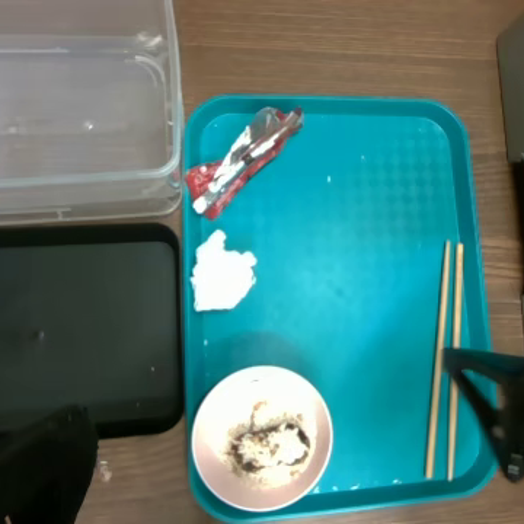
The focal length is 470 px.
Input: Measured only along the gripper's pointing direction, how far away from the fingertips is the teal plastic tray @ column 348, row 211? No need to be exact. Reply in plain English.
Output: The fingertips would draw even with the teal plastic tray @ column 348, row 211 after a forward move of 401 mm.
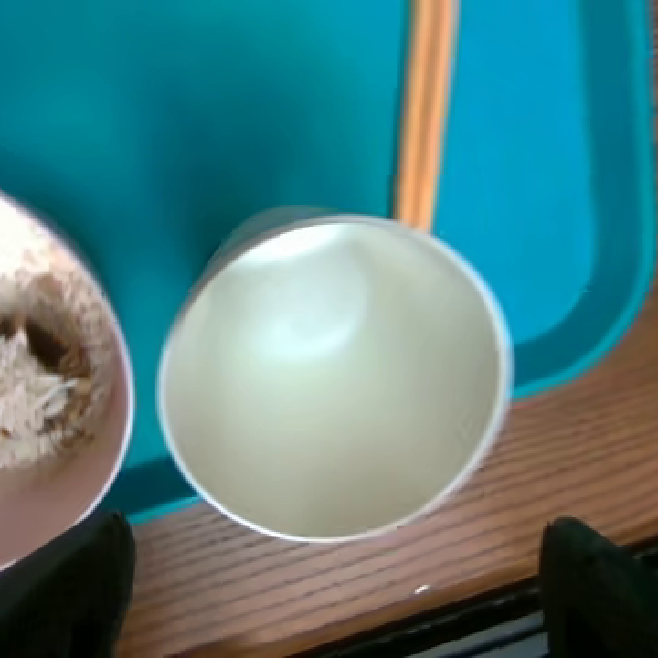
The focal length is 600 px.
Input: Measured only along the gripper's pointing direction, how far away from the fingertips is the teal plastic tray @ column 161, row 117? No need to be exact. Reply in plain English.
Output: The fingertips would draw even with the teal plastic tray @ column 161, row 117 after a forward move of 120 mm.
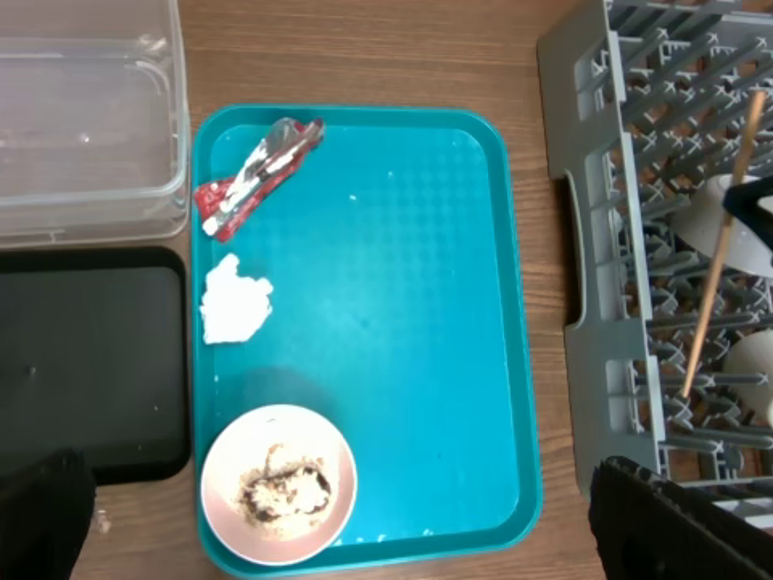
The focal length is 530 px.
Input: Measured only along the gripper's pointing direction, how far away from the fingertips is the bowl @ column 287, row 426? No need to be exact. Reply in plain English.
Output: The fingertips would draw even with the bowl @ column 287, row 426 after a forward move of 269 mm.
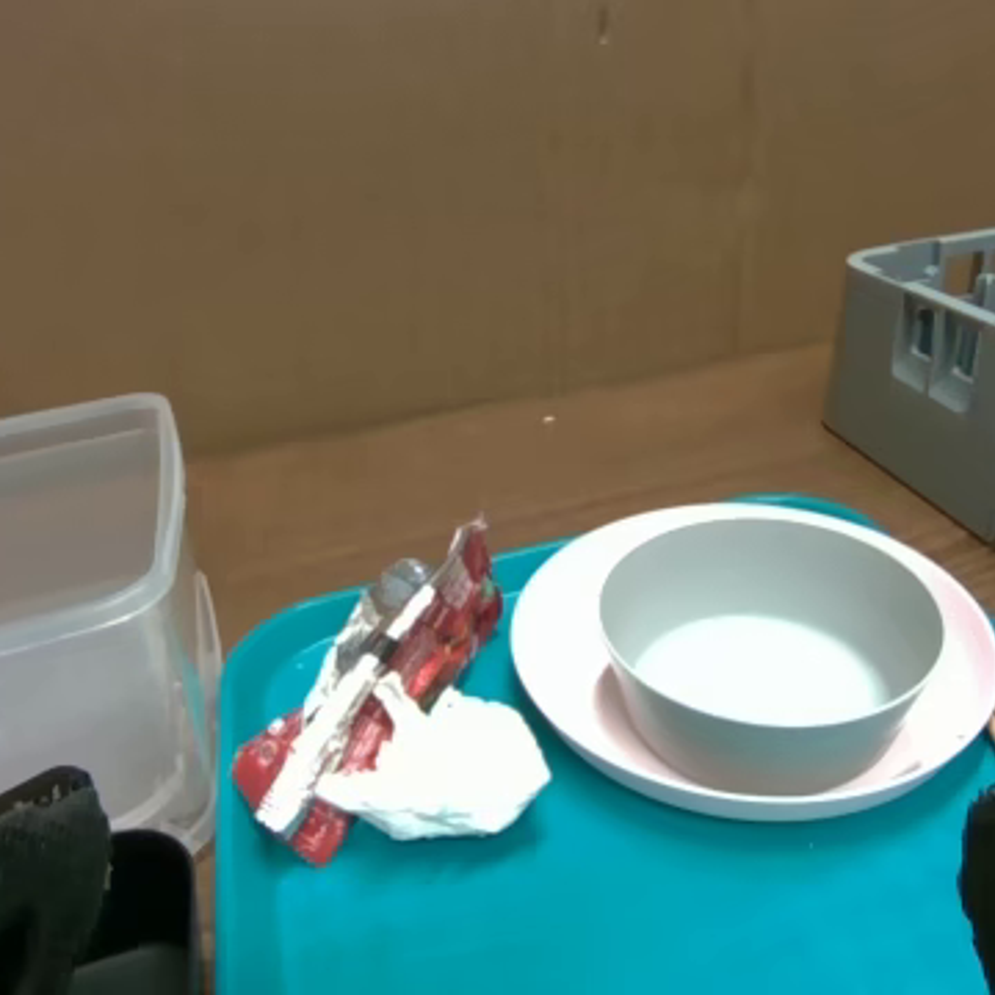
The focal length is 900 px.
Input: Measured only along the gripper's pointing direction, how far away from the fingertips is the teal plastic tray @ column 626, row 896? No need to be exact. Reply in plain English.
Output: The fingertips would draw even with the teal plastic tray @ column 626, row 896 after a forward move of 126 mm.
